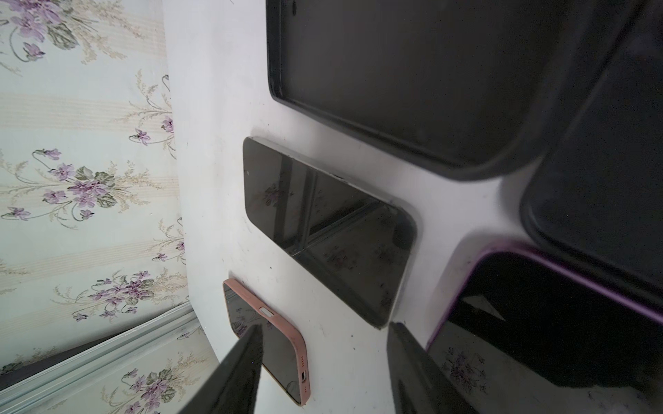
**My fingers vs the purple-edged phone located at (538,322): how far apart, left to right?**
6.8 cm right

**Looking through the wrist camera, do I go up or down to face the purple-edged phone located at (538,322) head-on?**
Up

